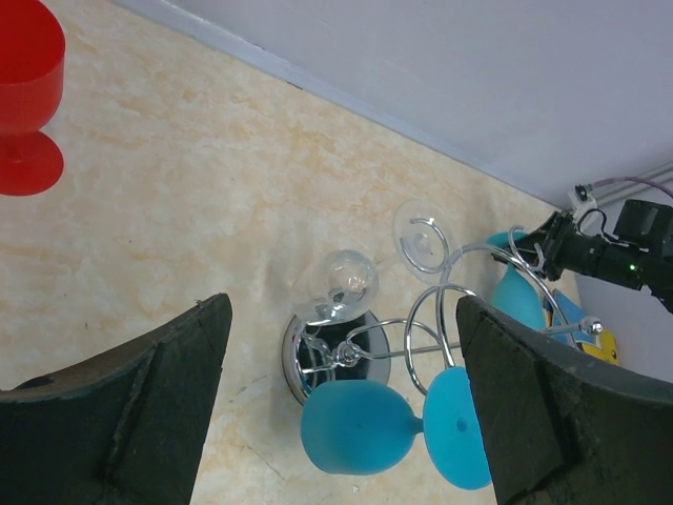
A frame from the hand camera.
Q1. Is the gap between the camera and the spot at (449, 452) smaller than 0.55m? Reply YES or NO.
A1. YES

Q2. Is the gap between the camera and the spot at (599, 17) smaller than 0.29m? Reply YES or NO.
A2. NO

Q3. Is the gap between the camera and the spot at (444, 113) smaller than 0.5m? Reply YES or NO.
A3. NO

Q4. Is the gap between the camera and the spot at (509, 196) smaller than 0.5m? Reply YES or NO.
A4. NO

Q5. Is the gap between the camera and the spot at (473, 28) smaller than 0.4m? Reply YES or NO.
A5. NO

